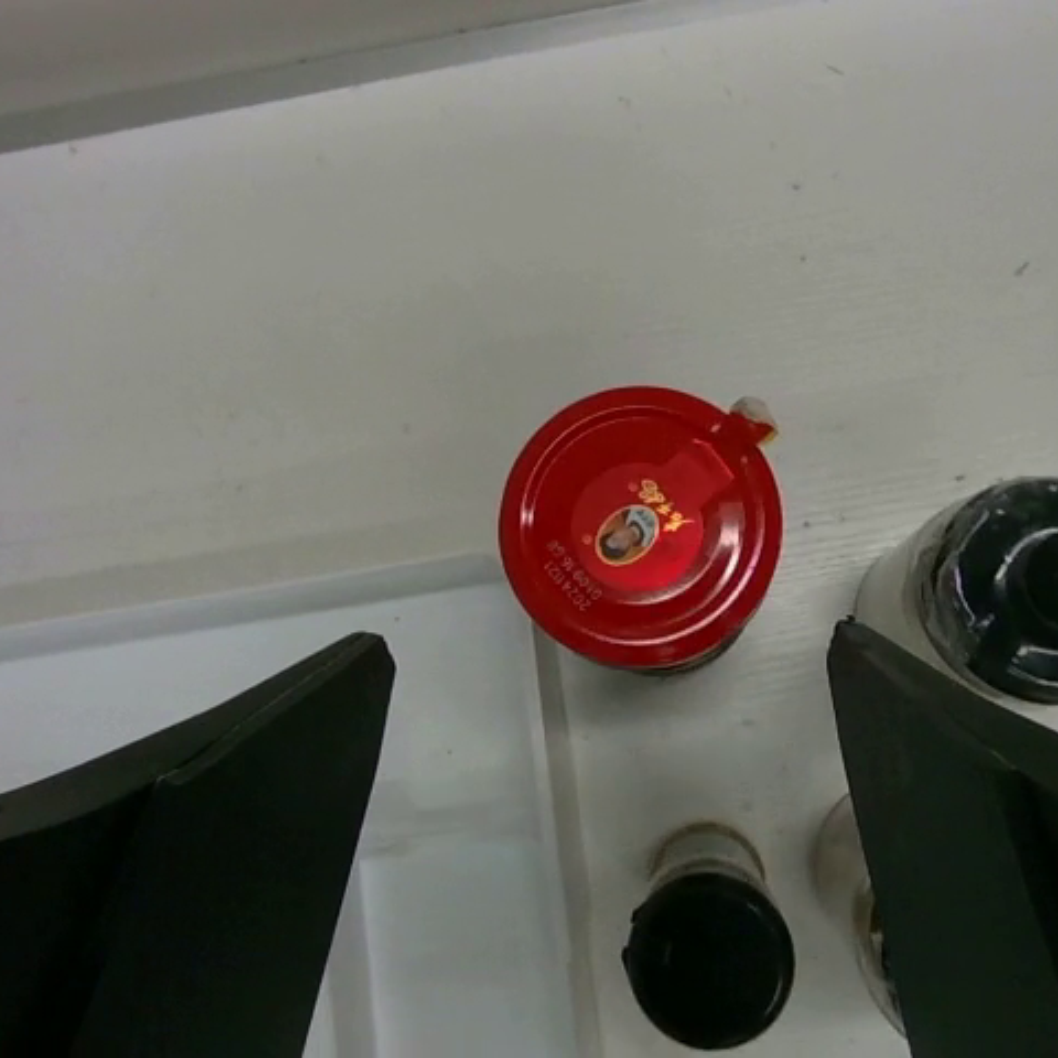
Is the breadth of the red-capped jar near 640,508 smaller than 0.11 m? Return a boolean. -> True
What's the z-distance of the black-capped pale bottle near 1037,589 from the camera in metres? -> About 0.202 m.
